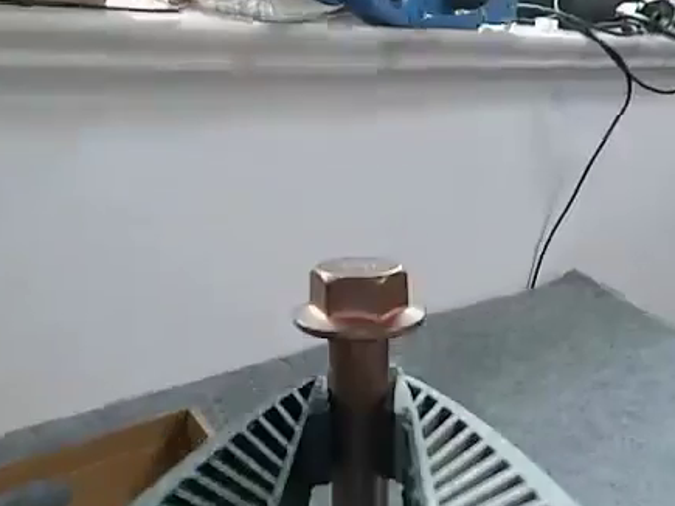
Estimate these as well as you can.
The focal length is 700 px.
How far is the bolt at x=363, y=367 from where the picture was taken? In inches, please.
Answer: 4.4
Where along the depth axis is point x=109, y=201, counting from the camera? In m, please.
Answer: 0.453
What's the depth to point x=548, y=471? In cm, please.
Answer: 46.0
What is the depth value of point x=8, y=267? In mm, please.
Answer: 432
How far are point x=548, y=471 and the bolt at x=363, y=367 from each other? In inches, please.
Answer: 15.6
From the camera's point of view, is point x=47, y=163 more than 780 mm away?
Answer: no
